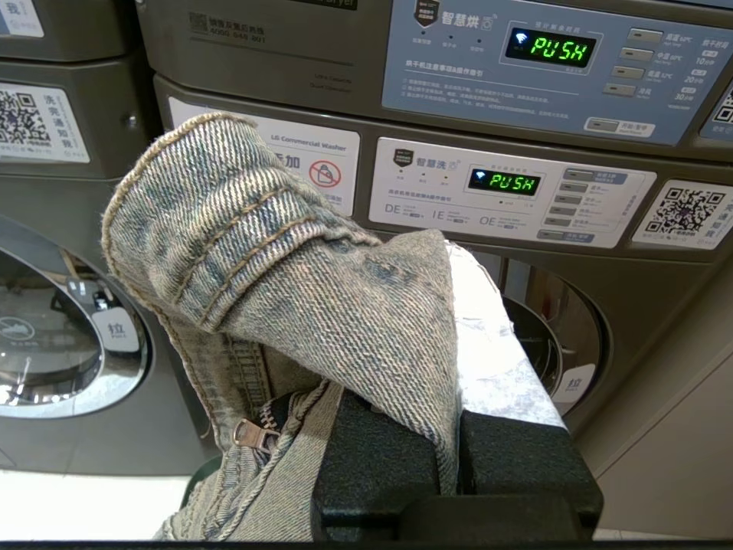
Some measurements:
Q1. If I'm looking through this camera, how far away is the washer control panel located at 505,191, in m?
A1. Somewhere near 0.516 m.

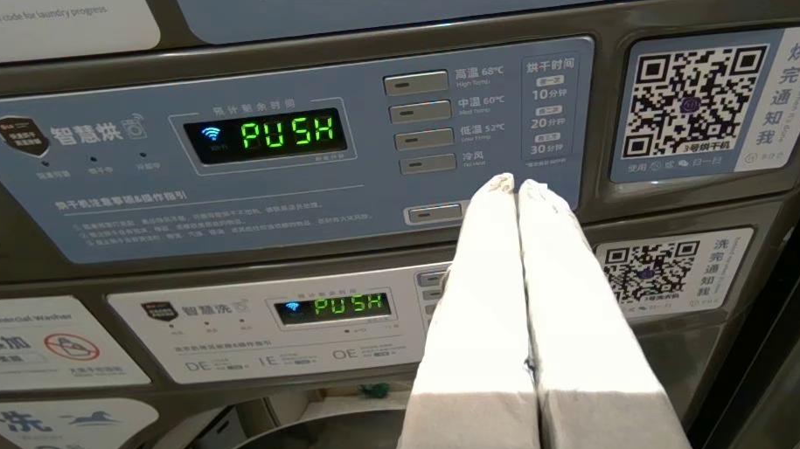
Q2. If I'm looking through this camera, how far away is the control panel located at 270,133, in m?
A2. Somewhere near 0.261 m.

